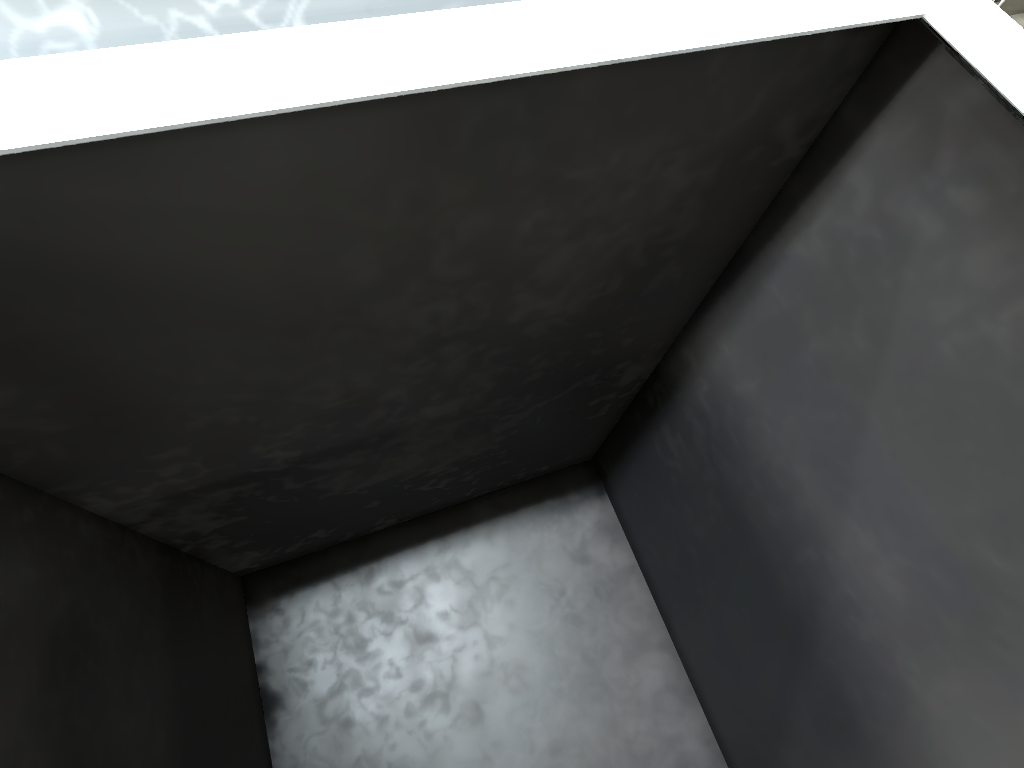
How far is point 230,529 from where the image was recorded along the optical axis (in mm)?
657

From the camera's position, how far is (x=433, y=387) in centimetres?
51.8

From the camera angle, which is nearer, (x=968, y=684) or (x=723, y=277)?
(x=968, y=684)

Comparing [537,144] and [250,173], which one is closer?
[250,173]

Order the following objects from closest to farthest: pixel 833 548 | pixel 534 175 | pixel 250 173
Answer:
pixel 250 173
pixel 534 175
pixel 833 548

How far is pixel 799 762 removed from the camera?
62.8 centimetres

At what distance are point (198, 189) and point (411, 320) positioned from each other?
0.174 m

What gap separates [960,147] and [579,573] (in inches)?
29.54

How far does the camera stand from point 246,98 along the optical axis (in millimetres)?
202

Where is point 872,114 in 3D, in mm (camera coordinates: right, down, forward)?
(222, -166, 348)

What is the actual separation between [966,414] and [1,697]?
607 millimetres

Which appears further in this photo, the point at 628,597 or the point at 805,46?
the point at 628,597

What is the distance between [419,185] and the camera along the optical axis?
0.299 metres

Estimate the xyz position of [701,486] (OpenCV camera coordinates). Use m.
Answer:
(0.223, 0.121, 0.665)

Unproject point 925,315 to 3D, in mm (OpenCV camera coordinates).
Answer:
(257, -43, 351)

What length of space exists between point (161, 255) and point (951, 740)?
617 mm

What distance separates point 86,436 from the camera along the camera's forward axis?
0.391m

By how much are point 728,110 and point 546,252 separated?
0.456 ft

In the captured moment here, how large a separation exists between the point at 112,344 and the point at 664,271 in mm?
398

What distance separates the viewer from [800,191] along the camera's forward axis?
415 mm

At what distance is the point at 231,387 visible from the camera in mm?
402

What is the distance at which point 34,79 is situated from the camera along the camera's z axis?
0.196m

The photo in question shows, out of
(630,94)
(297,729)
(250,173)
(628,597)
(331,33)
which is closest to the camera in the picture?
(331,33)
